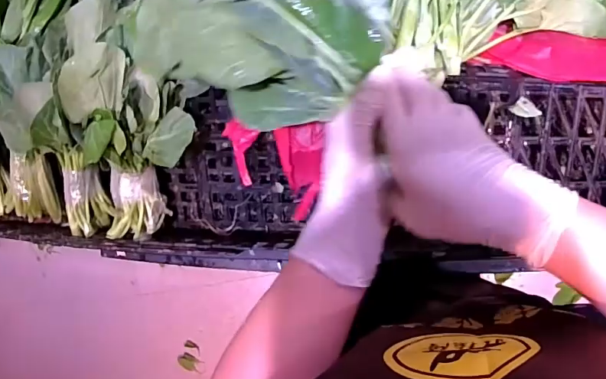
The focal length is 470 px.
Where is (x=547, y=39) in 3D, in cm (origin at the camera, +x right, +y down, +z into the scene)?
(27.8, -17.7, 47.5)

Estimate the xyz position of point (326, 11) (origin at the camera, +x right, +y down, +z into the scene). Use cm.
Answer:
(1.3, -12.6, 32.3)

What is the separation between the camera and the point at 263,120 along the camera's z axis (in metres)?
0.346

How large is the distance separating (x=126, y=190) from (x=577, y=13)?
0.549 m

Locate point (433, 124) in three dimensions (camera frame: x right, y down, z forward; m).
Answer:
(0.086, -0.043, 0.301)

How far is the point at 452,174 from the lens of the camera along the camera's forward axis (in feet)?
0.888

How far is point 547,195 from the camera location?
0.249m

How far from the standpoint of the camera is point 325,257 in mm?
337

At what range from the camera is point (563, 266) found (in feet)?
0.791

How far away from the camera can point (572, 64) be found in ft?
1.440

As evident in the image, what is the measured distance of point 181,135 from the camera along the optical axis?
46.1 cm

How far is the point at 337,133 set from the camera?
0.337 meters

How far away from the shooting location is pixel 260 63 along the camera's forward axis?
0.311 metres
